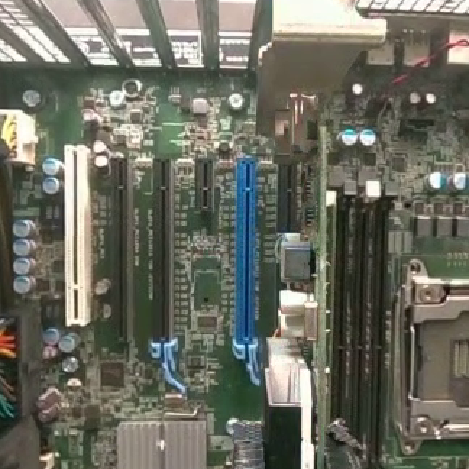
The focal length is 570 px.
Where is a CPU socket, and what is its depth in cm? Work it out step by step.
Position in the image: (463, 332)
Endpoints: (463, 280), (463, 437)
Span in the image = 437 - 280 = 157 px
True span: about 8.3 cm
Depth = focal length * true span / span in the image = 570 * 8.3 / 157 = 30.1 cm
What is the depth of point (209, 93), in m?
0.28
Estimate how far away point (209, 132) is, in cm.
28.4
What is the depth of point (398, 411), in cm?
29.5
